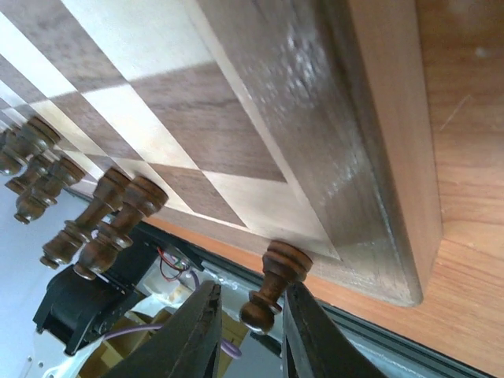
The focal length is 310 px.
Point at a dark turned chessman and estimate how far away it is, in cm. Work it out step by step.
Location: (144, 200)
Opposite edges: (79, 275), (154, 184)
Apparent size = sqrt((154 - 79)^2 + (275 - 184)^2) = 118 px
Physical size: about 4.3 cm
Distance = focal length * physical size / apparent size = 310 * 4.3 / 118 = 11.3 cm
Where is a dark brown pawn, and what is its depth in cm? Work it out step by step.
Location: (286, 265)
Opposite edges: (248, 327), (295, 248)
Apparent size = sqrt((295 - 248)^2 + (327 - 248)^2) = 92 px
Physical size: about 2.8 cm
Distance = focal length * physical size / apparent size = 310 * 2.8 / 92 = 9.4 cm
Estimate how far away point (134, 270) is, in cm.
39.7
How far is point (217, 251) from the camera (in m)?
0.285
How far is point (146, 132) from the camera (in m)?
0.087
